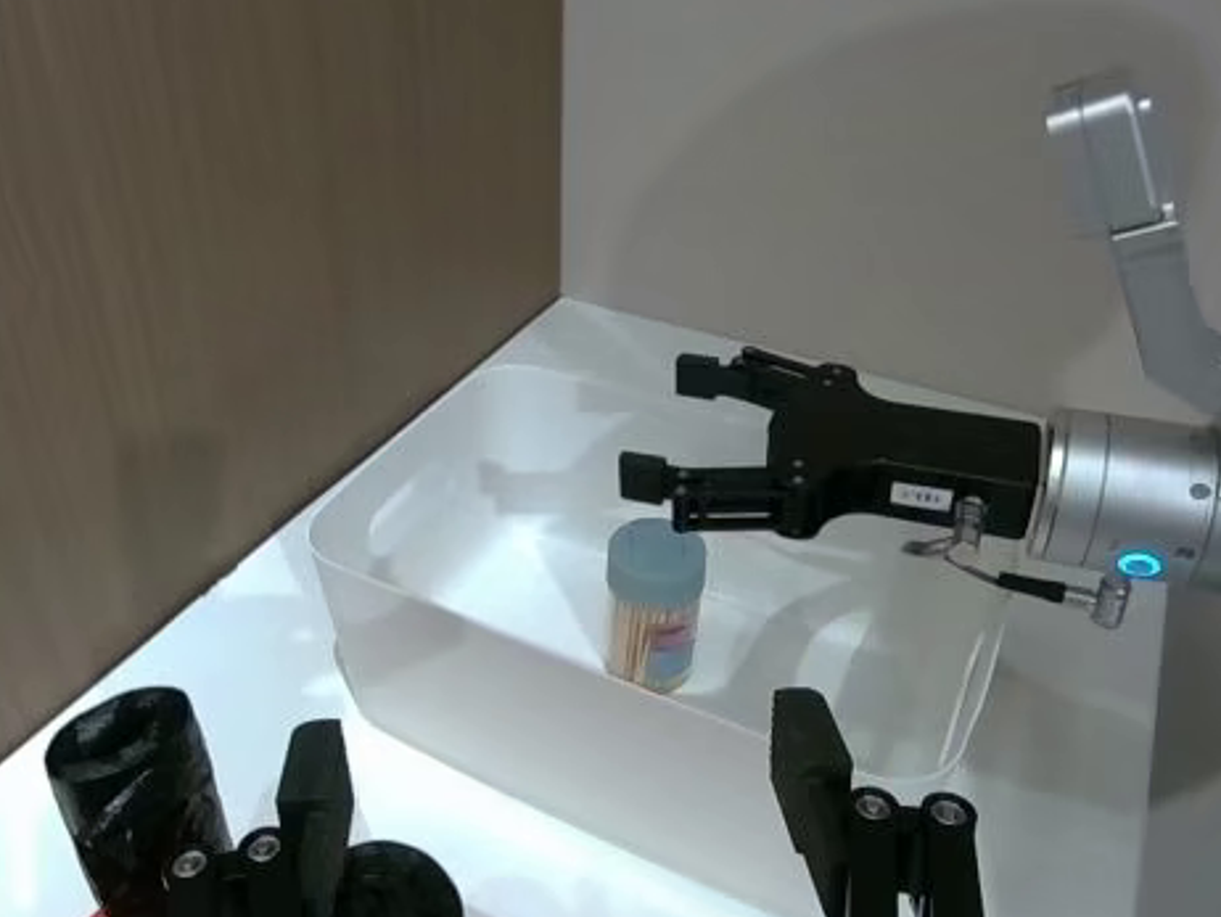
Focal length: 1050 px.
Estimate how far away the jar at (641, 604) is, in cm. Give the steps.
True span: about 4.3 cm
Endpoints: (611, 602), (698, 609)
Span in the image = sqrt((698 - 611)^2 + (609 - 602)^2) = 87 px
Depth = focal length * true span / span in the image = 1050 * 4.3 / 87 = 51.9 cm
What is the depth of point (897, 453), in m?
0.392
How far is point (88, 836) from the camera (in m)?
0.315
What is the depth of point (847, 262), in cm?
80.0
